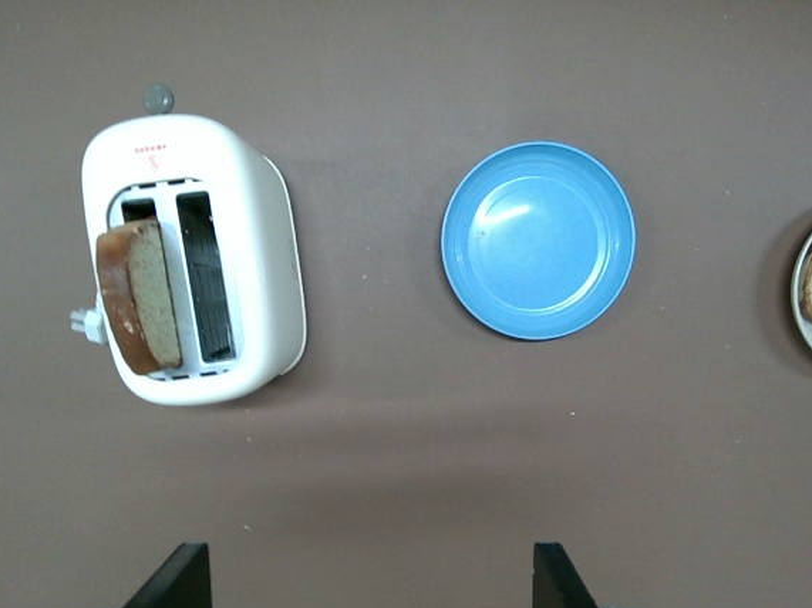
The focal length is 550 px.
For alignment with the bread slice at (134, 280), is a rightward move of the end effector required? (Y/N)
N
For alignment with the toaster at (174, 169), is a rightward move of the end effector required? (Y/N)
N
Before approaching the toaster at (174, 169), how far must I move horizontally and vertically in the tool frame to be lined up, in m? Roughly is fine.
0.16 metres to the left; 0.17 metres up
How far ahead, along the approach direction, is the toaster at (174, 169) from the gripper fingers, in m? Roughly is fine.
~0.26 metres
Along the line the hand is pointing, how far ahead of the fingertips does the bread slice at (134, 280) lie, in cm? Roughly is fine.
~20 centimetres
